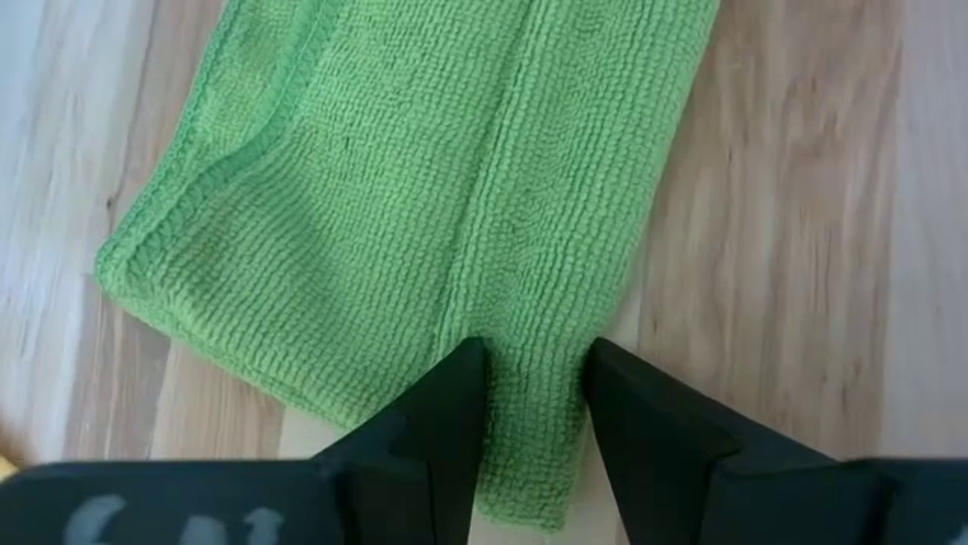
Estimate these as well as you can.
the green towel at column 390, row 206 range from camera = 11.0 centimetres
L/R offset from the gripper to the green towel = Left by 3.2 centimetres
